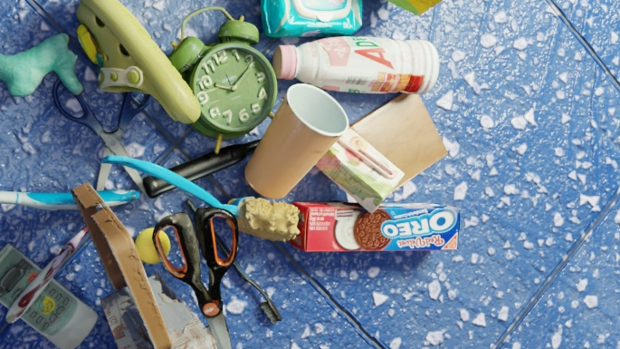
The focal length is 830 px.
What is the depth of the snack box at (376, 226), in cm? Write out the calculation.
Edge pixels: (298, 227), (459, 227)
True span across the view ≈ 19.7 cm
Span in the image = 459 - 298 = 161 px
Distance = focal length × true span / span in the image = 830 × 19.7 / 161 = 101.6 cm
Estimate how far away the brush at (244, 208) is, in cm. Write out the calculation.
Edge pixels: (101, 160), (300, 219)
True span across the view ≈ 23.2 cm
Span in the image = √((300 - 101)² + (219 - 160)²) = 208 px
Distance = focal length × true span / span in the image = 830 × 23.2 / 208 = 92.6 cm
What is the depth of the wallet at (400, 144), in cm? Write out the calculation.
Edge pixels: (382, 105), (425, 169)
True span across the view ≈ 9.7 cm
Span in the image = √((425 - 382)² + (169 - 105)²) = 77 px
Distance = focal length × true span / span in the image = 830 × 9.7 / 77 = 104.6 cm
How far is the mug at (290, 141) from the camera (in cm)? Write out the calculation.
Edge pixels: (330, 94), (251, 187)
True span across the view ≈ 13.8 cm
Span in the image = √((330 - 251)² + (187 - 94)²) = 122 px
Distance = focal length × true span / span in the image = 830 × 13.8 / 122 = 93.9 cm
